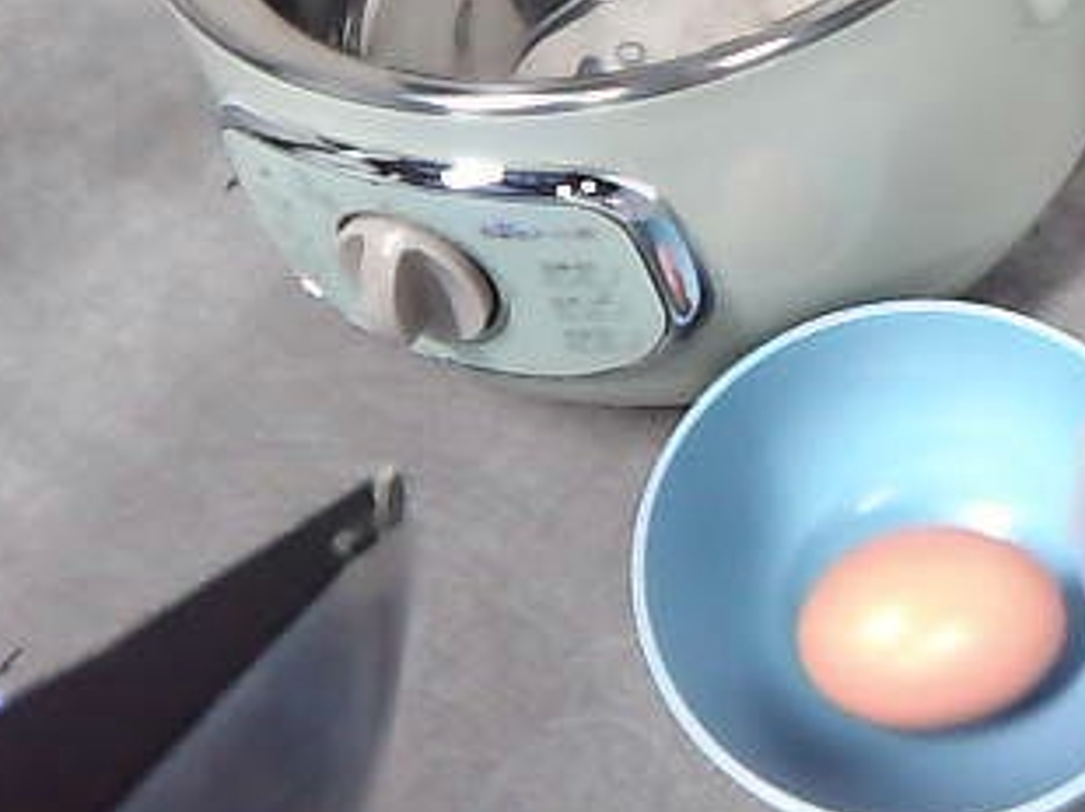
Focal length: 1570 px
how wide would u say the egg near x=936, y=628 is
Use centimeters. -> Probably around 5.9 centimeters.
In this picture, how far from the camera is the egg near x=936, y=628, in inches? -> It's roughly 13.2 inches from the lens.
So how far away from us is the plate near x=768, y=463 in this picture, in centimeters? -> 37.3 centimeters or so.
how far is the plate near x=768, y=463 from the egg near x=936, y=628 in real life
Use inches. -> 2.3 inches or so.
